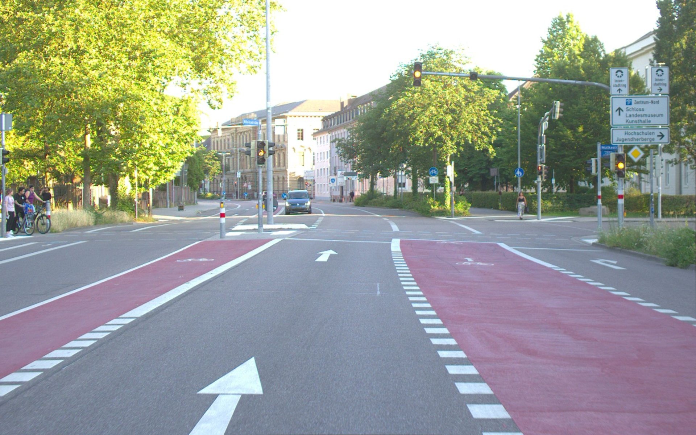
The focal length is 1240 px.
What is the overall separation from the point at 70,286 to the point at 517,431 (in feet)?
40.8

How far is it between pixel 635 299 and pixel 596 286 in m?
2.24

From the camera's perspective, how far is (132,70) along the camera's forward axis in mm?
58037

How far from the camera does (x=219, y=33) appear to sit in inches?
2990

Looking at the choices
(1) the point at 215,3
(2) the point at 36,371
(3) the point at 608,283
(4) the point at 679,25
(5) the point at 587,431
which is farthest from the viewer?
(4) the point at 679,25

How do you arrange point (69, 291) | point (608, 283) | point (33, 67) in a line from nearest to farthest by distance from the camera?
point (69, 291) → point (608, 283) → point (33, 67)

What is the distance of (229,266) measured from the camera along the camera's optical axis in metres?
23.0

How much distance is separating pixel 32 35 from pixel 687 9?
39.4 metres

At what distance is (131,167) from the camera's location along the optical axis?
70.3 m

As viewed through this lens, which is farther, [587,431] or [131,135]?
[131,135]

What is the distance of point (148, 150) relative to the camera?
71977mm

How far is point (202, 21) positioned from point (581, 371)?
6237cm

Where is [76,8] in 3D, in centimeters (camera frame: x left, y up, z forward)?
(1261, 951, 5820)

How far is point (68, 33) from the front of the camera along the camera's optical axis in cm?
5716

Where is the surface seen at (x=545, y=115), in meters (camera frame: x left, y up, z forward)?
(-12.74, 6.16, 79.23)

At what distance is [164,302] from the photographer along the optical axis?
629 inches

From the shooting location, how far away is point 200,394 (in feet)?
30.0

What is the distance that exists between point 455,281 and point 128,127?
52481 millimetres

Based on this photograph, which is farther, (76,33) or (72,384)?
(76,33)

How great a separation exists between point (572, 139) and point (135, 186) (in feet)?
88.5

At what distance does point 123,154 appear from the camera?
6213cm

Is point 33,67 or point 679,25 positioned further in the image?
point 679,25

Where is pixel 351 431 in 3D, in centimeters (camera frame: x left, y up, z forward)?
(-4, -135, 775)
